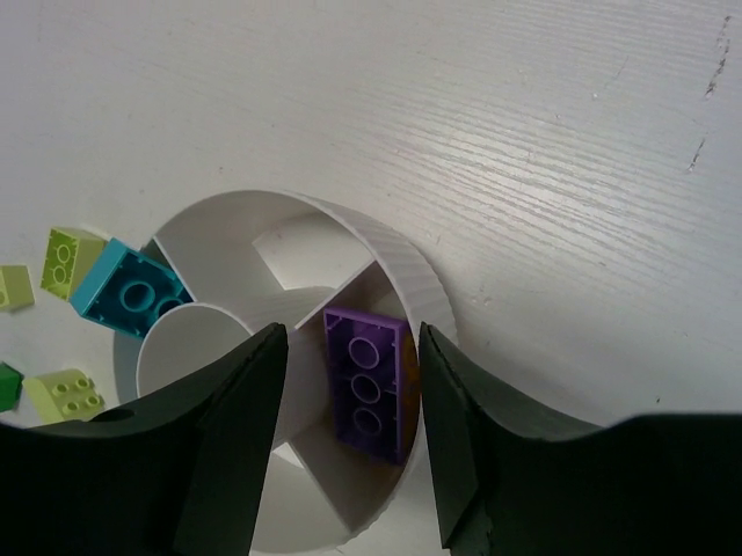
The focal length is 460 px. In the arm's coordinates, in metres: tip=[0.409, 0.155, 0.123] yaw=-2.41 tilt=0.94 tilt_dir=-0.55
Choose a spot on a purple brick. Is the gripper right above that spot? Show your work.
Purple brick: pixel (364, 342)
Going straight down, the gripper lands at: (373, 330)
Gap right in the image ≈ -0.005 m
Gap up in the image ≈ -0.005 m
Image right, in the arm's axes = (cos(yaw), sin(yaw)) = (cos(-2.41), sin(-2.41)) = (-0.744, -0.668)
Image up, in the arm's axes = (-sin(yaw), cos(yaw)) = (0.668, -0.744)
Move = gap right · image right + gap up · image up = -0.005 · (-0.744, -0.668) + (-0.005) · (0.668, -0.744) = (0.000, 0.007) m
New position = tip + move = (0.409, 0.155) + (0.000, 0.007) = (0.409, 0.162) m
Length of the move = √(0.000² + 0.007²) = 0.007 m
Lined up (within 0.02 m)? 0.007 < 0.02, so yes
